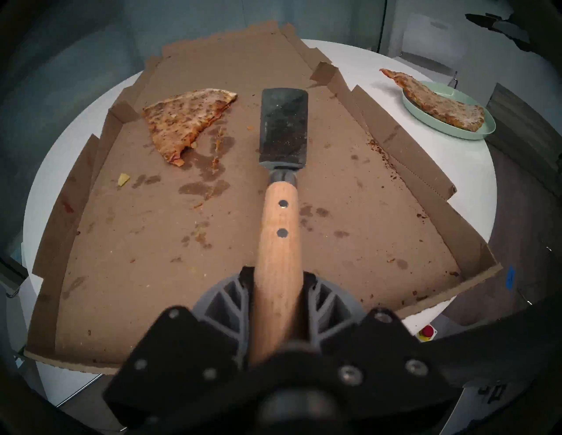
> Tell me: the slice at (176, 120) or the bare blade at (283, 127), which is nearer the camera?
the bare blade
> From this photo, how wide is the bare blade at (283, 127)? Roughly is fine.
5 centimeters
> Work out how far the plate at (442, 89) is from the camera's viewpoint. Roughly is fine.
38 centimeters
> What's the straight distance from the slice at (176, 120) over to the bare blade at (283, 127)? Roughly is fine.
23 centimeters
